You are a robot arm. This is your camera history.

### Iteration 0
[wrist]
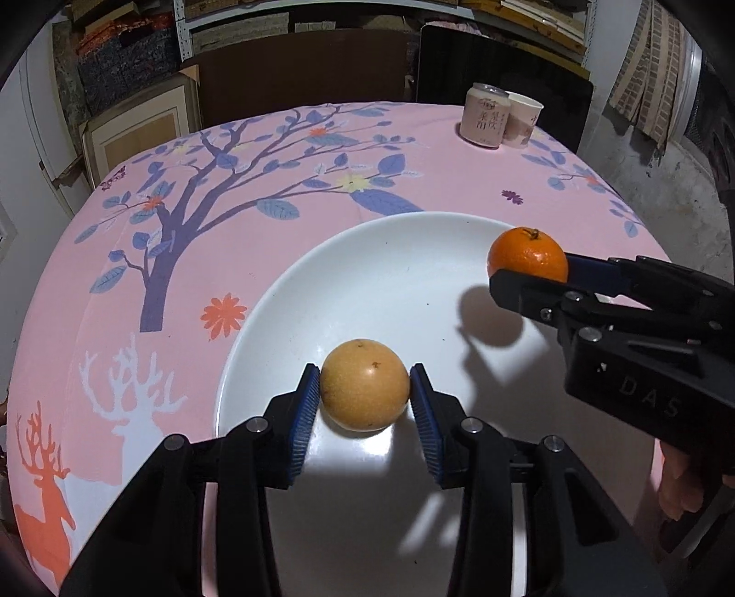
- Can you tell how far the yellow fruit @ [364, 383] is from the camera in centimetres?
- about 10.0 cm
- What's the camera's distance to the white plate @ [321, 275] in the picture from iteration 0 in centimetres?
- about 15.2 cm
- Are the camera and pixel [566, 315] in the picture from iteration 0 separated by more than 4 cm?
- yes

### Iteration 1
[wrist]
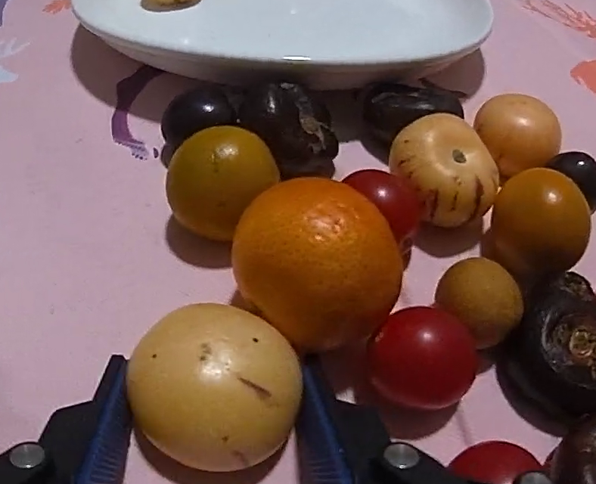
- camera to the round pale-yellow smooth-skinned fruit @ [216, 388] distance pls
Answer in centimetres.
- about 9.4 cm
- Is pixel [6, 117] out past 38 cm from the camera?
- no
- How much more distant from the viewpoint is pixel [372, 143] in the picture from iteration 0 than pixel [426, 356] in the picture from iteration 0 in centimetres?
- about 15.7 cm
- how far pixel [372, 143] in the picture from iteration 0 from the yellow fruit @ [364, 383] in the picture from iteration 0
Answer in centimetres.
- about 31.0 cm

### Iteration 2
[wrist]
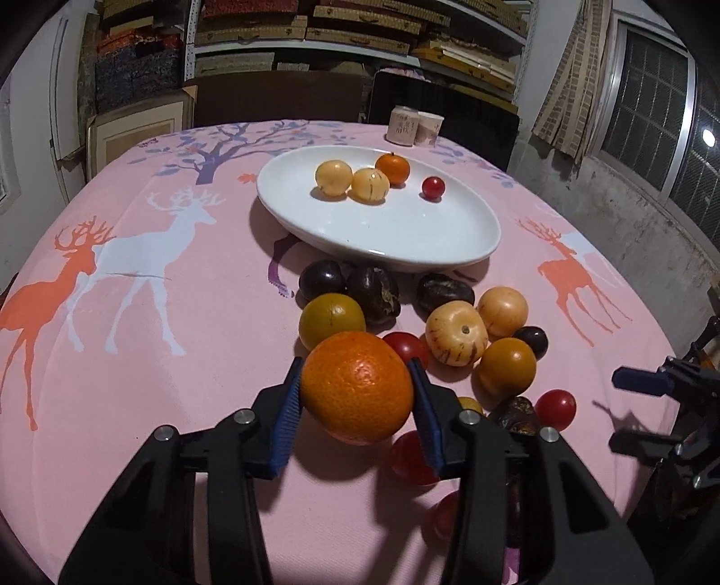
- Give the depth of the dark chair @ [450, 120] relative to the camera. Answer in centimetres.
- about 123.1 cm

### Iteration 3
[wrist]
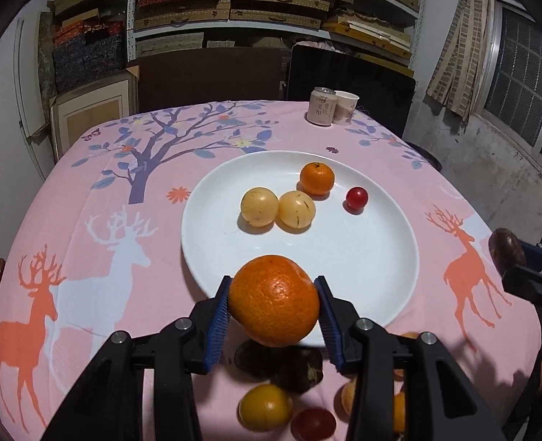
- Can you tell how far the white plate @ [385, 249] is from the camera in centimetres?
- about 23.7 cm
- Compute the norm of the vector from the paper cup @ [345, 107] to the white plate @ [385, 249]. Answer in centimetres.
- about 41.2 cm

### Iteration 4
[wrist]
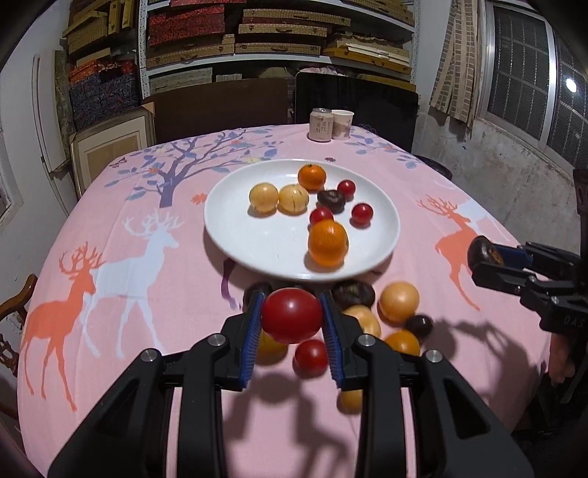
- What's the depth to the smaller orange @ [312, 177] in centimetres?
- about 33.8 cm
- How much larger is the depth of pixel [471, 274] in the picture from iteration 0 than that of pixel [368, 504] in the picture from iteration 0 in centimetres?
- about 7.2 cm
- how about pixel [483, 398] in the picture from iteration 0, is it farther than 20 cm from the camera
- no
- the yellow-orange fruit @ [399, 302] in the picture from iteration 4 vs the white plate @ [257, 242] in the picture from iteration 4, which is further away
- the white plate
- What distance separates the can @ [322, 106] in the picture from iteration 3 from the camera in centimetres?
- about 46.8 cm
